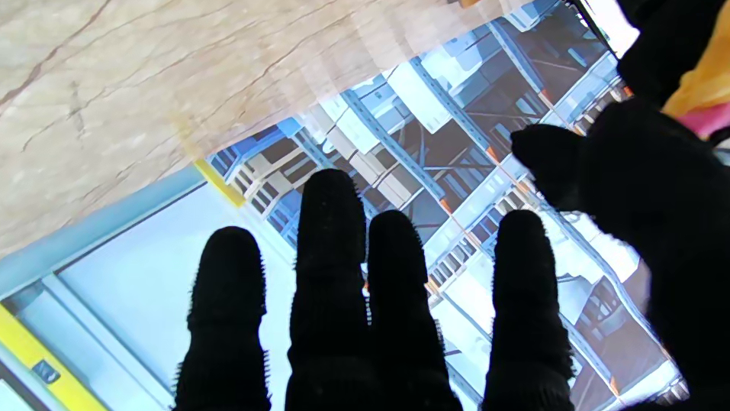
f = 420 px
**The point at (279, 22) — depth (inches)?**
Approx. 11.6 in

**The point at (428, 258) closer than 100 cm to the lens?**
Yep

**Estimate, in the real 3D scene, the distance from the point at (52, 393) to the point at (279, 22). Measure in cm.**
Approx. 34.7 cm

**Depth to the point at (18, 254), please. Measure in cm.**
Approx. 37.7 cm

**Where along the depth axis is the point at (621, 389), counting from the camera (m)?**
Approx. 0.573 m

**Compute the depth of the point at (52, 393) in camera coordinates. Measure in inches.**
Approx. 14.2 in

